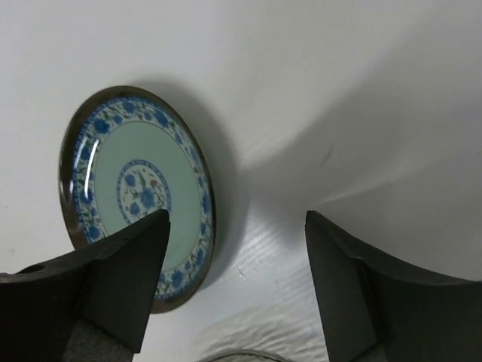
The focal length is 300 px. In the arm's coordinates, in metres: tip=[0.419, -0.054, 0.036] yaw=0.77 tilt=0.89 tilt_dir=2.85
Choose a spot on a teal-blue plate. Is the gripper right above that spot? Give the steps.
Teal-blue plate: pixel (132, 162)
Going straight down, the gripper lands at: (253, 210)
Offset right in the image ≈ -0.092 m
Offset up in the image ≈ 0.023 m
Image right, in the arm's axes = (cos(yaw), sin(yaw)) = (cos(0.77), sin(0.77)) = (0.718, 0.696)
Image up, in the arm's axes = (-sin(yaw), cos(yaw)) = (-0.696, 0.718)
Move = offset right × image right + offset up × image up = -0.092 × (0.718, 0.696) + 0.023 × (-0.696, 0.718) = (-0.082, -0.048) m
Goal = tip + move = (0.419, -0.054) + (-0.082, -0.048) = (0.337, -0.102) m
Distance to move = √((-0.082)² + (-0.048)²) = 0.095 m
Lined up (within 0.02 m)? 0.095 ≥ 0.02, so no
